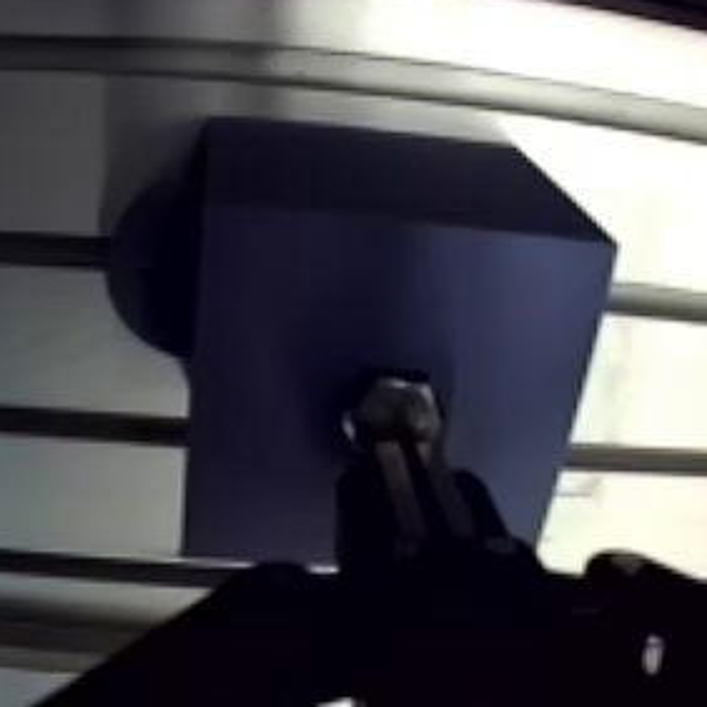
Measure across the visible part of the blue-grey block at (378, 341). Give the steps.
Real size ≈ 7.3 cm
Edges: (194, 339), (593, 345)
Size in the image = √((593 - 194)² + (345 - 339)²) = 399 px
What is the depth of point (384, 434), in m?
0.171
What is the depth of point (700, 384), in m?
0.251
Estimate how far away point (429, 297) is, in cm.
16.4
